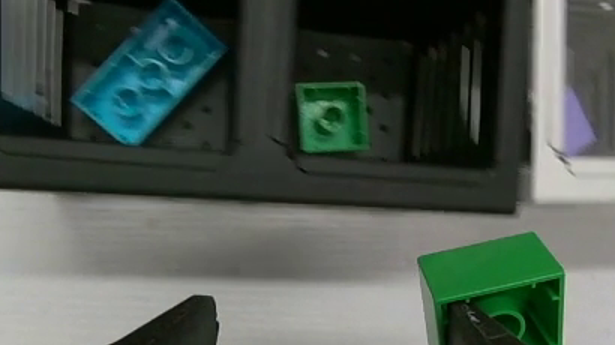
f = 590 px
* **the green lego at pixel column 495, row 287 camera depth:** 13.9 cm
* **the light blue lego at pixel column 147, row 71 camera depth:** 26.5 cm
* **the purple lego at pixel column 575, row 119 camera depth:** 29.8 cm
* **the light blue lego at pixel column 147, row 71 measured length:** 6.5 cm
